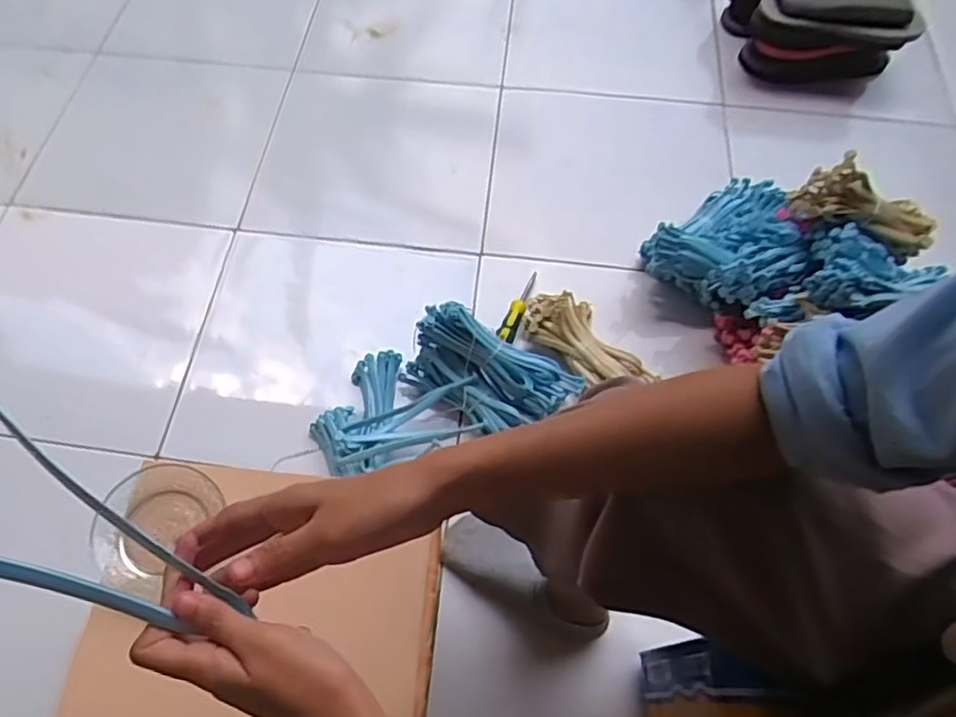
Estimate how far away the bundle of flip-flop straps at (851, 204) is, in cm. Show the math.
Edges: (789, 195), (934, 241)
Actual span ~ 19.2 cm
Span in pixels = sqrt((934 - 789)**2 + (241 - 195)**2) = 152 px
Focal length ~ 630 px
Depth = focal length * actual span / span in pixels = 630 * 19.2 / 152 = 79.6 cm
